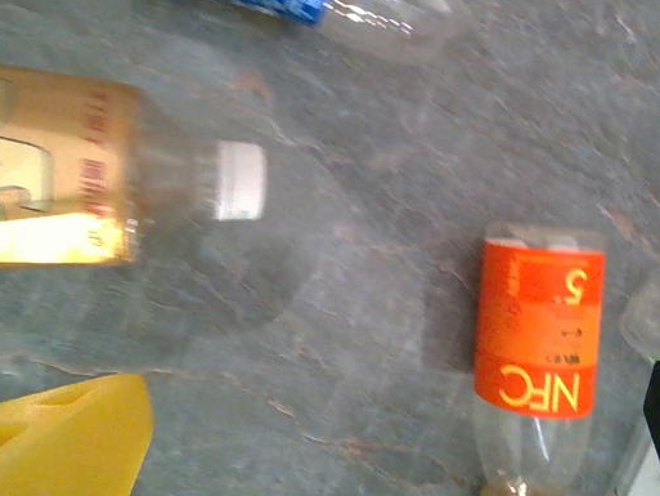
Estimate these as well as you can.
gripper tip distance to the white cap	0.118 meters
